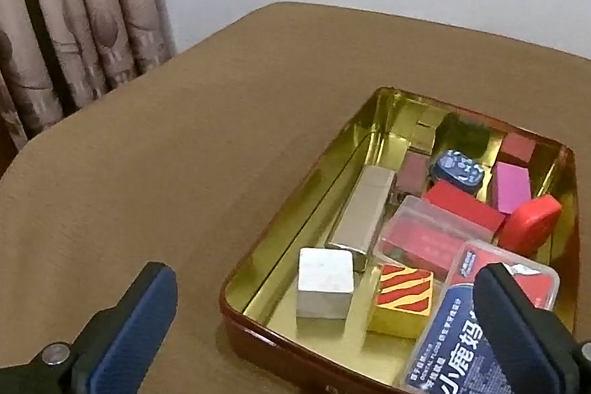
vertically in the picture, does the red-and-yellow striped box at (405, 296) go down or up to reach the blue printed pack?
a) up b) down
b
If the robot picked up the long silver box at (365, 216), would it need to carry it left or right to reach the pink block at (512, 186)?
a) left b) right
b
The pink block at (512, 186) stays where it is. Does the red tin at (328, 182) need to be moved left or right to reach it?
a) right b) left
a
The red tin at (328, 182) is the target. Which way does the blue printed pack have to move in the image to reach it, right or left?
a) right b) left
b
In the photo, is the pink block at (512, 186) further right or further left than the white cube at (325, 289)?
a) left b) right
b
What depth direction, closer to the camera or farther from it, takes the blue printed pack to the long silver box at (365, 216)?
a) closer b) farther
b
